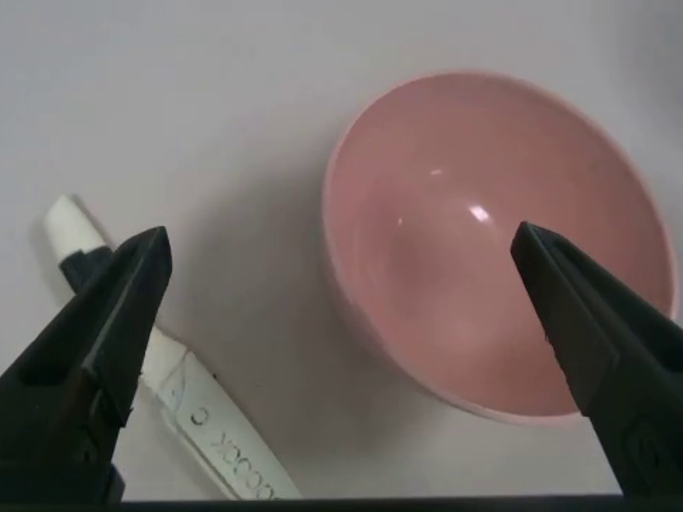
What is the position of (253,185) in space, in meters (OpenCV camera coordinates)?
(-0.048, -0.037, 0.244)

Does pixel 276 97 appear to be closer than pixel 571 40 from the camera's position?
Yes

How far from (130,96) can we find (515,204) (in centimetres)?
21.2

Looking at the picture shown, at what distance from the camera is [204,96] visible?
259 millimetres

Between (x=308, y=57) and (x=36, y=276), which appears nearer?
(x=36, y=276)

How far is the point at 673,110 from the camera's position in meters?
0.365

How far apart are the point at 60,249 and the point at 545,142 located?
224 millimetres

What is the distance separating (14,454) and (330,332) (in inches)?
6.58

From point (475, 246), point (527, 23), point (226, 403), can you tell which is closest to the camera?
point (226, 403)

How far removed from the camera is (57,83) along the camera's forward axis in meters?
0.238

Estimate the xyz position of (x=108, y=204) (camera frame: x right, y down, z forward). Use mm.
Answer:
(-115, -25, 219)

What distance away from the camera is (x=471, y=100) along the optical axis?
0.216m

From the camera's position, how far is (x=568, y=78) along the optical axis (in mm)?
348

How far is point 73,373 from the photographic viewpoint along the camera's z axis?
7.5cm

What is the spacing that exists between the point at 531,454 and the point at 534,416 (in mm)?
84

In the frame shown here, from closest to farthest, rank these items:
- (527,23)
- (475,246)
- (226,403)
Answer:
(226,403), (475,246), (527,23)

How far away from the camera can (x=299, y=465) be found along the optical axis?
196 millimetres

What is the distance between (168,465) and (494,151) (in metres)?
0.204

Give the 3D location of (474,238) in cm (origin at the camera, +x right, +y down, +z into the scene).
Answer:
(6.8, -0.9, 24.6)

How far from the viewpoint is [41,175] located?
216 millimetres

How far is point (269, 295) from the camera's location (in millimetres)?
222

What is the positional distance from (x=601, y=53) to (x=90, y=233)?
15.14 inches
